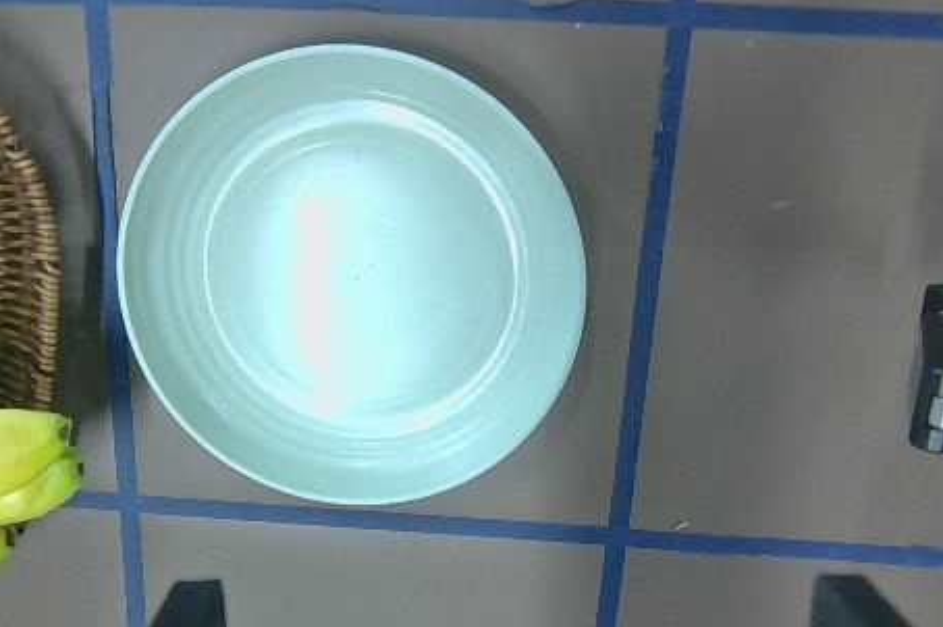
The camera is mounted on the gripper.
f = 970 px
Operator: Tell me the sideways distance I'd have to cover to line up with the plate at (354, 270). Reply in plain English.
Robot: 5.8 cm left, approximately.
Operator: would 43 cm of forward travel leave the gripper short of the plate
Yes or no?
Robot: no
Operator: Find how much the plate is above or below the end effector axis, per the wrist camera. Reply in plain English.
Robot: Should be 2.2 cm up.
